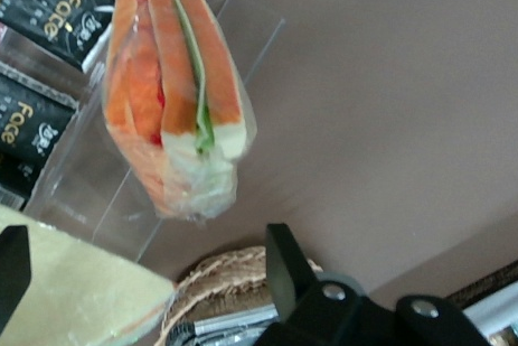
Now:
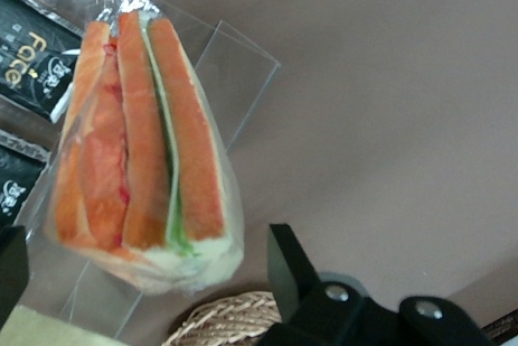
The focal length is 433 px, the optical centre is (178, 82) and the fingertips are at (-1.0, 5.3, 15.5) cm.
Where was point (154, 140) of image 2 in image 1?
[183, 60]
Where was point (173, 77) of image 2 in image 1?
[197, 18]
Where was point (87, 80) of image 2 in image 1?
[124, 21]
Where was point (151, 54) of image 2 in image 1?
[178, 1]
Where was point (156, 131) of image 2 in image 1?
[184, 55]
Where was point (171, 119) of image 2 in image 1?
[197, 46]
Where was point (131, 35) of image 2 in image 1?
out of view
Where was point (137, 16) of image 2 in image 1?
out of view
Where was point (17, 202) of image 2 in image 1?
[50, 143]
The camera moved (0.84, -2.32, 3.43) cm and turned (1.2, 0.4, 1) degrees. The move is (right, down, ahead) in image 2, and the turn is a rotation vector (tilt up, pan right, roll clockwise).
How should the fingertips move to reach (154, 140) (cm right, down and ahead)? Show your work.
In image 1: (183, 60)
Lens distortion: small
Corrected for the turn = (183, 60) rotated by (-1.2, -0.4, -1) degrees = (180, 69)
Parallax in y = 69 − 140 = -71 px
Pixels from centre = 69 − 82 = -13 px
Depth = (focal length × move down − pixels from centre × move ahead) / parallax = (433 × (-2.32) − (-13) × 3.43) / (-71) = (-1004.56 − (-44.59)) / (-71) = -959.97 / (-71) = 13.5 cm
Right of the camera = (x − centre x) × depth / focal length = (154 − 178) × 13.5 / 433 = -0.7 cm
Down from the camera = (y − centre y) × depth / focal length = (140 − 82) × 13.5 / 433 = 1.8 cm
From the fingertips = (right, down, depth) − fingertips = (-0.7, 1.8, 13.5) − (-1.0, 5.3, 15.5) = (0.3, -3.5, -2.0) cm
Would closing now pinch that exact spot? no
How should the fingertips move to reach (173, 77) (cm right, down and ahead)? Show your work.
In image 1: (197, 18)
Lens distortion: small
Corrected for the turn = (197, 18) rotated by (-1.2, -0.4, -1) degrees = (193, 27)
Parallax in y = 27 − 77 = -50 px
Pixels from centre = 27 − 82 = -55 px
Depth = (focal length × move down − pixels from centre × move ahead) / parallax = (433 × (-2.32) − (-55) × 3.43) / (-50) = (-1004.56 − (-188.65)) / (-50) = -815.91 / (-50) = 16.3 cm
Right of the camera = (x − centre x) × depth / focal length = (173 − 178) × 16.3 / 433 = -0.2 cm
Down from the camera = (y − centre y) × depth / focal length = (77 − 82) × 16.3 / 433 = -0.2 cm
From the fingertips = (right, down, depth) − fingertips = (-0.2, -0.2, 16.3) − (-1.0, 5.3, 15.5) = (0.8, -5.5, 0.8) cm
Would closing now pinch that exact spot? no
